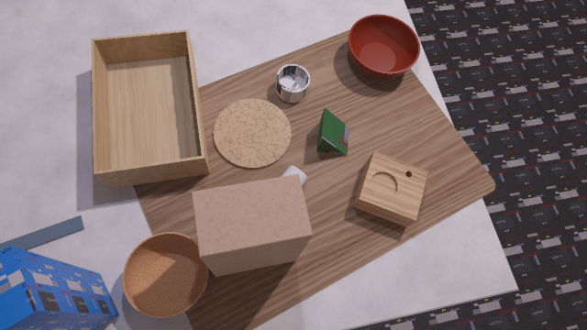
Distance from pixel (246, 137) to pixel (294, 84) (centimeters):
10.7 cm
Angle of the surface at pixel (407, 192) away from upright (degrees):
90°
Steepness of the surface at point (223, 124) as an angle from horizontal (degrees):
0°
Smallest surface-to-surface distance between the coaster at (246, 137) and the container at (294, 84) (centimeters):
1.6 cm
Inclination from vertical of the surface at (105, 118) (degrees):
1°
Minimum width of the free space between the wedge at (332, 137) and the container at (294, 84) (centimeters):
4.3 cm
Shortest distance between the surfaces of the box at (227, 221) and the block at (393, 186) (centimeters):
8.5 cm
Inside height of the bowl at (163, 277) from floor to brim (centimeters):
3.3 cm
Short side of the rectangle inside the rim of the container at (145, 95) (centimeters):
11.5 cm
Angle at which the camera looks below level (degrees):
67°
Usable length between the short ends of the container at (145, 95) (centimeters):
18.2 cm
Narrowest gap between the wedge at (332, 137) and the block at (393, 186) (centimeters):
2.7 cm
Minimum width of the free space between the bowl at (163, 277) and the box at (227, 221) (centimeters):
0.4 cm
